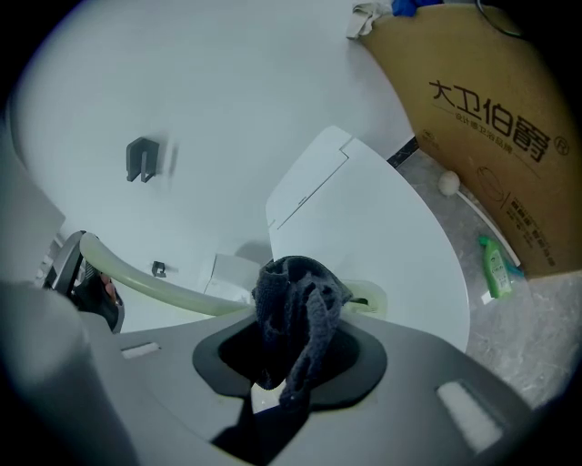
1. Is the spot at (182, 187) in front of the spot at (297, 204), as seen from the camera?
no
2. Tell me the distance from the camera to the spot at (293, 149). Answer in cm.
approximately 53.1 centimeters
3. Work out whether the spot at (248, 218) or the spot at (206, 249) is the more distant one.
the spot at (206, 249)
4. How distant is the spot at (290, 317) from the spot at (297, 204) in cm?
approximately 37.2 centimeters
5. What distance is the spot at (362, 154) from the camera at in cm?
approximately 26.5 centimeters
